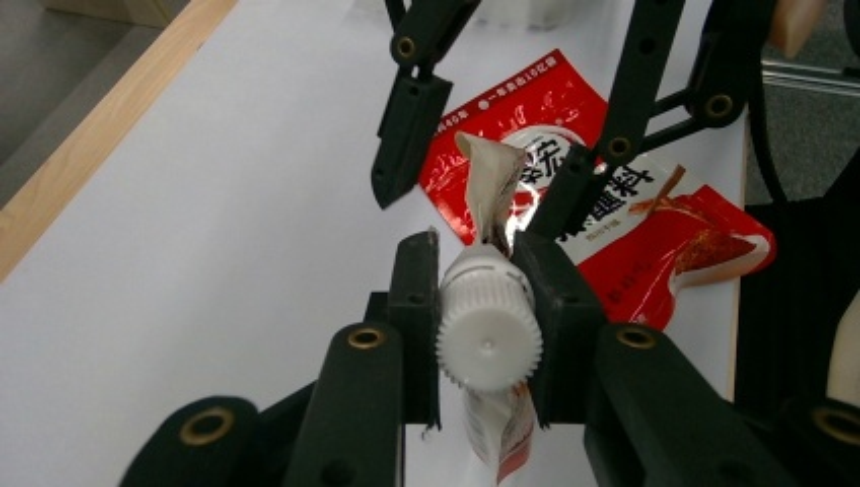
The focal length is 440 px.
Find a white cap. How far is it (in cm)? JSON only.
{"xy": [487, 341], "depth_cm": 8.0}
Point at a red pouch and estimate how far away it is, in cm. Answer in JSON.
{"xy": [650, 248], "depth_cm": 26.7}
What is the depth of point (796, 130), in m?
1.12
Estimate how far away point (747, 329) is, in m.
0.30
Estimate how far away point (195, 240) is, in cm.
33.3
